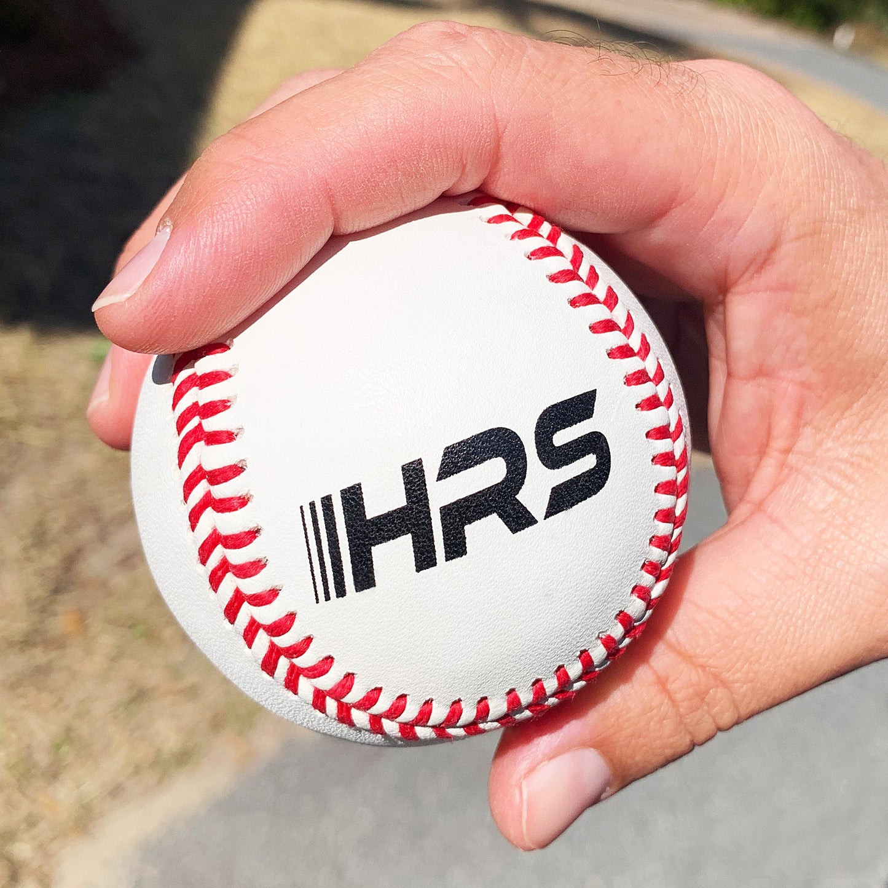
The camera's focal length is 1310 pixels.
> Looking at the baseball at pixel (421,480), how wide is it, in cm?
7.3 centimetres.
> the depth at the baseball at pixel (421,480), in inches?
6.6 inches.
